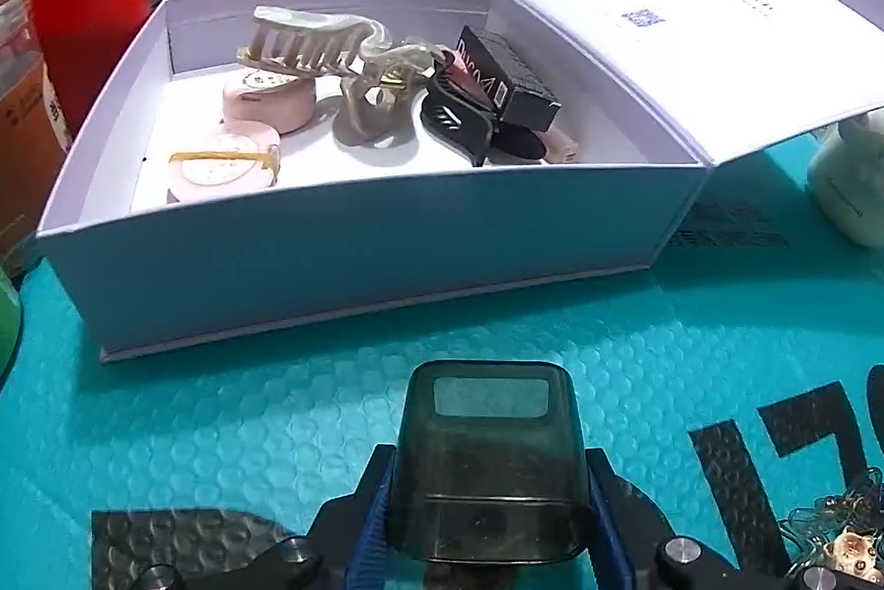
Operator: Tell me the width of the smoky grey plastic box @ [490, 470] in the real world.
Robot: 1.6 inches.
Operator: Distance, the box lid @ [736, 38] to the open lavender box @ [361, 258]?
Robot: 8.7 inches.
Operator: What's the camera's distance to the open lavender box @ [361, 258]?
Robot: 5.4 inches.
